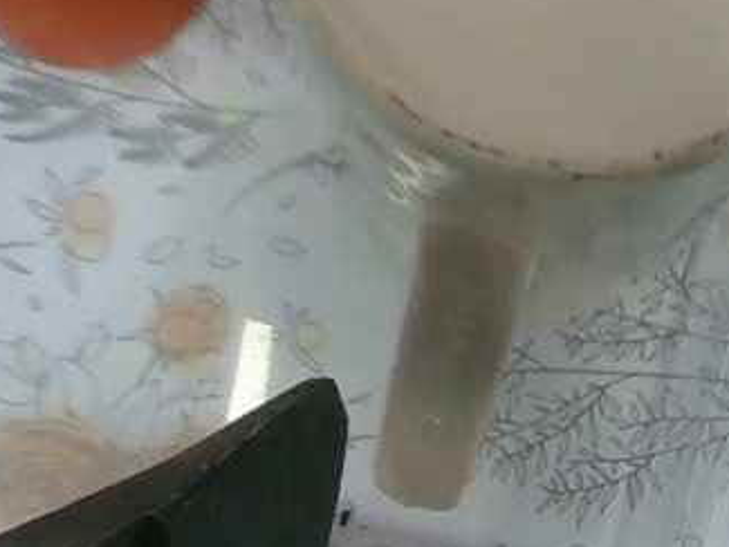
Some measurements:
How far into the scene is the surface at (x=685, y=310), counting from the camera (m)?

0.239 meters

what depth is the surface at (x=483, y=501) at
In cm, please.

24.3 centimeters

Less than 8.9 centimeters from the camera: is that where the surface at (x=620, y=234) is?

no

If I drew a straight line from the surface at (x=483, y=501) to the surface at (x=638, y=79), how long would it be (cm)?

15.8 centimeters

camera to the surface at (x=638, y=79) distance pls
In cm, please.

10.7 centimeters

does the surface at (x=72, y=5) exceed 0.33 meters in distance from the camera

no

